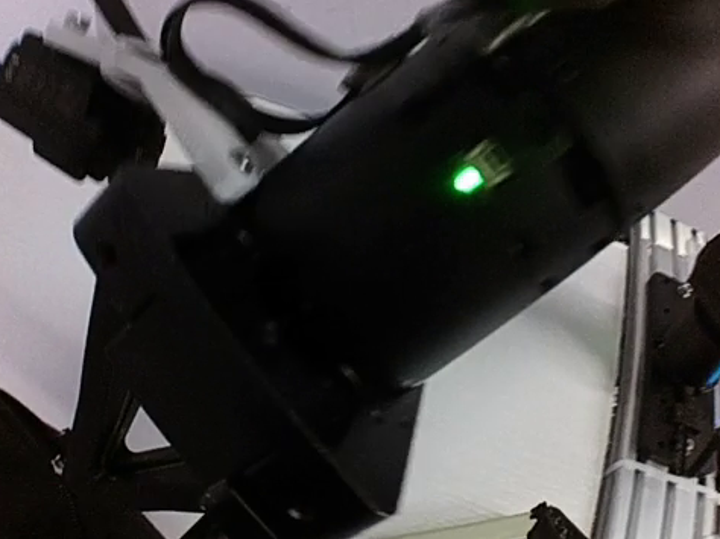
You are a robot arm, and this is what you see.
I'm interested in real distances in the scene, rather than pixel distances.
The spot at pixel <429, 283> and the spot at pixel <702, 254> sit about 0.312 metres from each other.
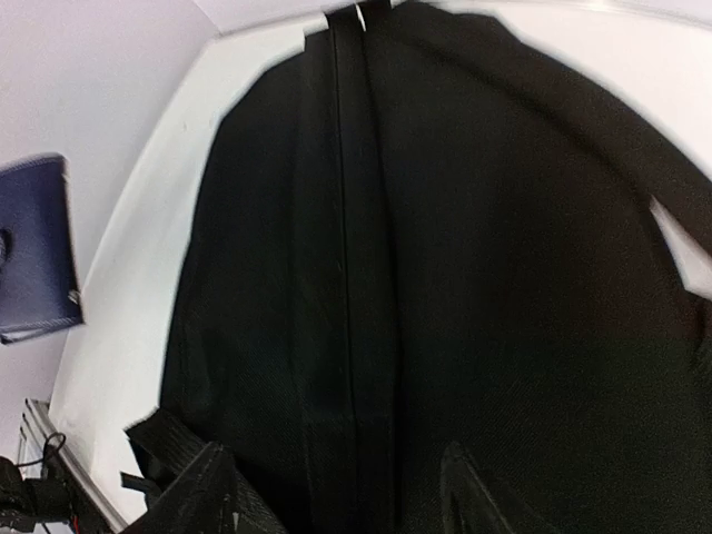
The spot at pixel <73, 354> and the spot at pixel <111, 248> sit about 0.173 metres from each other.
